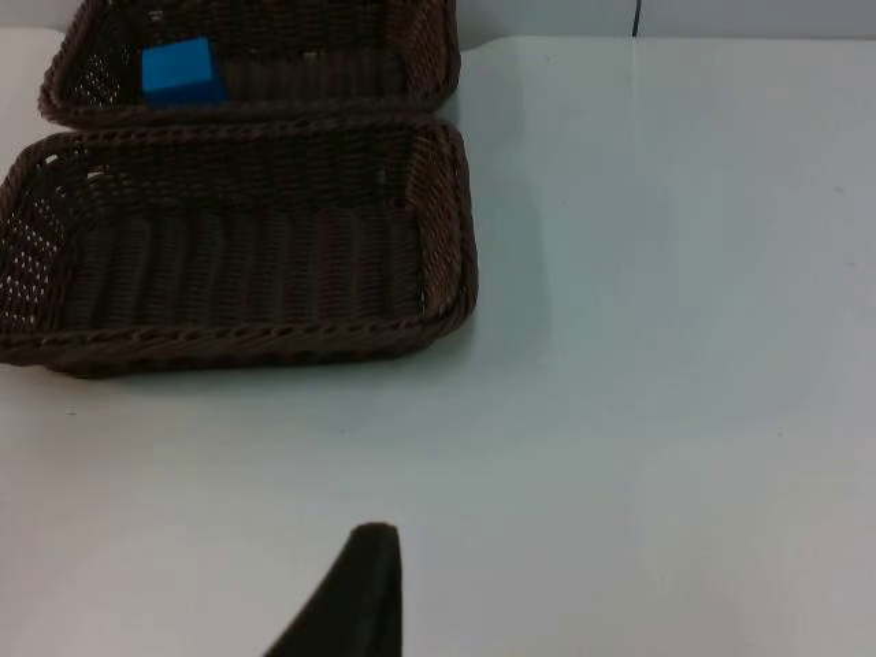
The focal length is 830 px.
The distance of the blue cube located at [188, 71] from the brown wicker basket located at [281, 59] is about 12.3 cm.
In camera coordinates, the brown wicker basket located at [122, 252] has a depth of 55.7 cm.
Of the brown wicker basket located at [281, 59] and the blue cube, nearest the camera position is the blue cube.
